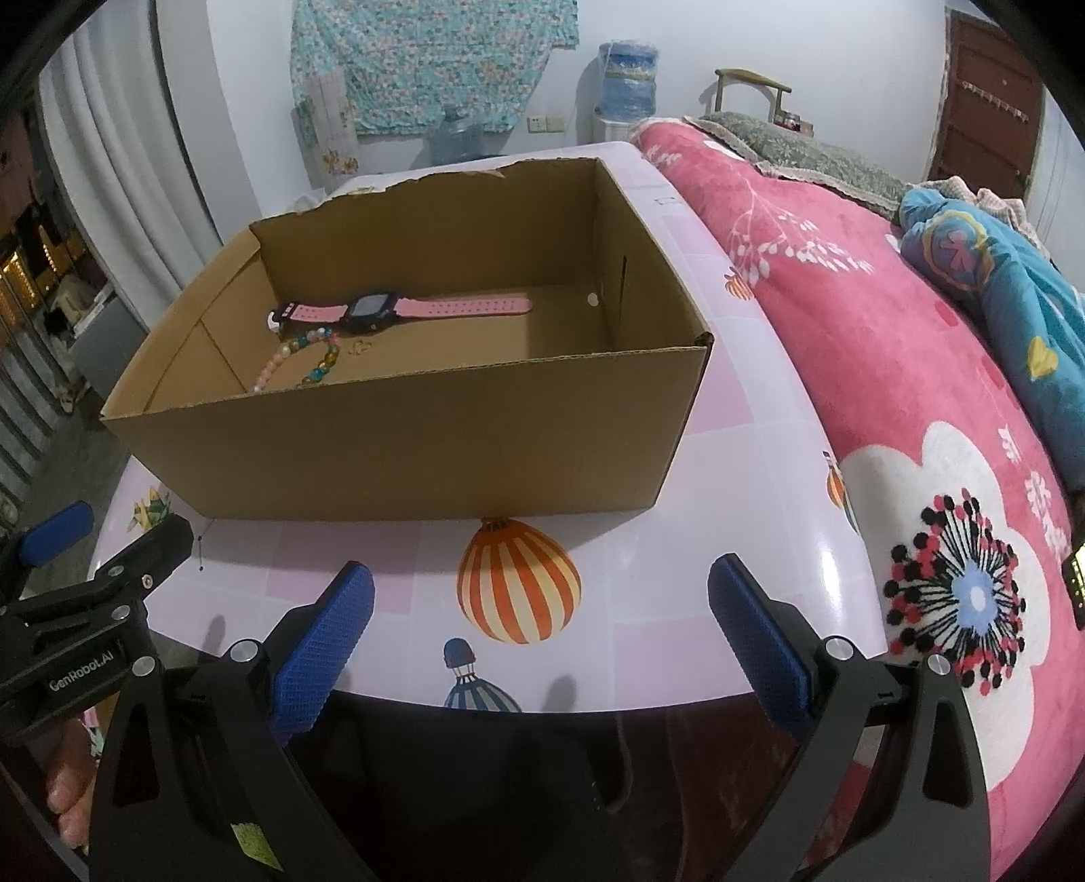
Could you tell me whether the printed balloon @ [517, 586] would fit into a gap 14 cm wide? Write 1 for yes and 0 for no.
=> 1
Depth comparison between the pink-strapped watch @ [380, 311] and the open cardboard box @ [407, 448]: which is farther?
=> the pink-strapped watch
